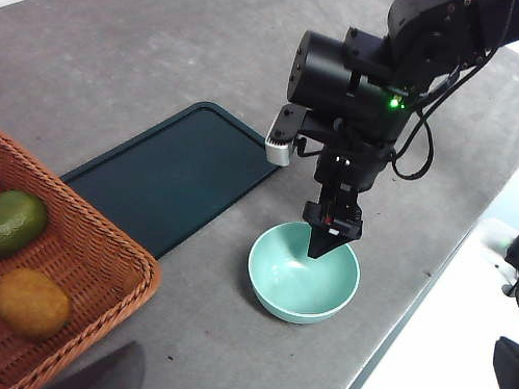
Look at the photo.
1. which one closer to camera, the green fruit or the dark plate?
green fruit
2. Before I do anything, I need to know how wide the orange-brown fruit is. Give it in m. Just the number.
0.070
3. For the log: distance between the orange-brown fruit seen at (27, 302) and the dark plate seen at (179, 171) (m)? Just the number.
0.254
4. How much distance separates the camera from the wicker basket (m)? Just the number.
0.492
